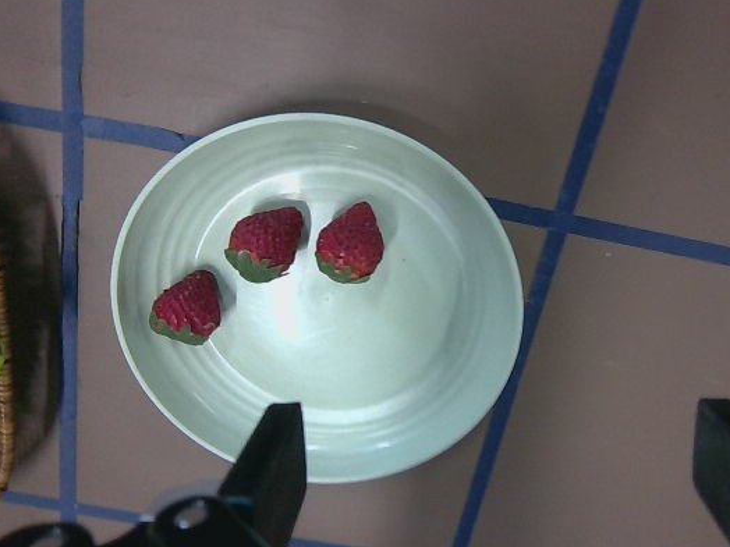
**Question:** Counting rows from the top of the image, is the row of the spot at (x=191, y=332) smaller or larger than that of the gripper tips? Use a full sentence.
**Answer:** The row number is smaller for the spot at (x=191, y=332).

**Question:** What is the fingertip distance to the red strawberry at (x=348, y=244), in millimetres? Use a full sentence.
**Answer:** The gap between the jaw tips and the red strawberry at (x=348, y=244) is about 156 mm.

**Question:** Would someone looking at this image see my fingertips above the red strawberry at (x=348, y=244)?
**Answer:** No.

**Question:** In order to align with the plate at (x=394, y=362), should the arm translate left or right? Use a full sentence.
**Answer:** From the hand's current position, the plate at (x=394, y=362) is to the left.

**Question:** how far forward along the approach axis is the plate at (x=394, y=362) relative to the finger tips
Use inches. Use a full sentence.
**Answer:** The forward offset of the plate at (x=394, y=362) from the gripper's fingertips along the gripper's axis is 7 in.

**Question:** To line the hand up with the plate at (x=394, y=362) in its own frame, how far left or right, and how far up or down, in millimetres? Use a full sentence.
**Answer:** To center the plate at (x=394, y=362) on the tool axis, the gripper moves 46 mm to the left and 56 mm down.

